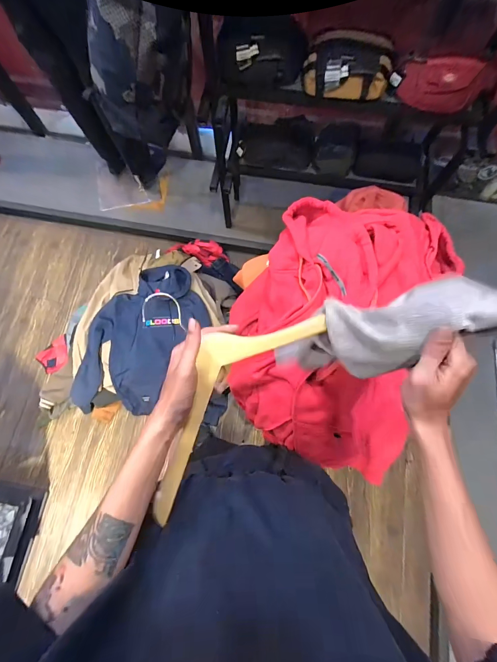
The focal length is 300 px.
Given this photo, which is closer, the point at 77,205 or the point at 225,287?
the point at 225,287

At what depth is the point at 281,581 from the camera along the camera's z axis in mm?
295

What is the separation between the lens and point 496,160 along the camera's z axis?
160.6 centimetres

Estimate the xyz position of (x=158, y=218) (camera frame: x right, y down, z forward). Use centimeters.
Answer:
(-50.9, -63.9, 169.0)

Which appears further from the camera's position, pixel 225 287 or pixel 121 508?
pixel 225 287

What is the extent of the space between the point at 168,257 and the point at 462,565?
1426 mm

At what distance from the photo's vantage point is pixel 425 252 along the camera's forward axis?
73.6 centimetres

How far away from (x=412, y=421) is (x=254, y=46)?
3.425 feet

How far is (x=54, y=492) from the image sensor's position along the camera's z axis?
1321 mm

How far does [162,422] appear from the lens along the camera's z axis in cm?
35.9

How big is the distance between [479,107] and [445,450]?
1.123 metres

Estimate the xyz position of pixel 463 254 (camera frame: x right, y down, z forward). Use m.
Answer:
(1.237, -0.441, 1.717)

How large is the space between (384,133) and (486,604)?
1.610 meters

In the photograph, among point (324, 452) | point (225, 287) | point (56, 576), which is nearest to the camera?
point (56, 576)

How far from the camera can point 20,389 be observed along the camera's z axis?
145.5 centimetres

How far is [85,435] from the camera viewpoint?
1407 mm

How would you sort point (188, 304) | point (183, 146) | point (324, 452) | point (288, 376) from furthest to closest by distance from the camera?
point (183, 146) > point (188, 304) > point (324, 452) > point (288, 376)

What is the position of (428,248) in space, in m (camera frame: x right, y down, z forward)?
(0.450, -0.206, 0.743)

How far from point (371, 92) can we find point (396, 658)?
1.175 m

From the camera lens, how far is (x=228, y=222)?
1.588 m

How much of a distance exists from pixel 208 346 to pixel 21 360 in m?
1.554

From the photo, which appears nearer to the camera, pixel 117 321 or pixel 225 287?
pixel 117 321

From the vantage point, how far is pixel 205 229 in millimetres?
1610
